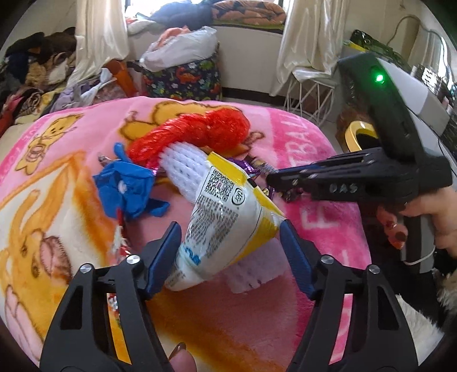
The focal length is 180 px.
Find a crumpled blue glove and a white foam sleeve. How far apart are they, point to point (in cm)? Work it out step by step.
Crumpled blue glove: pixel (126, 183), depth ≈ 13.1 cm
White foam sleeve: pixel (186, 163), depth ≈ 14.8 cm
Difference across the image ≈ 5.3 cm
Depth difference = 14.8 − 13.1 = 1.7 cm
Distance = √(difference across the image² + depth difference²) = √(5.3² + 1.7²) = 5.6 cm
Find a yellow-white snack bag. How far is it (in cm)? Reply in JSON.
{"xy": [223, 223], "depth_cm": 9.3}
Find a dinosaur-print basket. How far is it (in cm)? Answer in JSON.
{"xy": [183, 77], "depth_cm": 86.3}
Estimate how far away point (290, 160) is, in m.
0.227
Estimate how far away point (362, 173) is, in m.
0.085
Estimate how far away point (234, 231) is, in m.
0.093
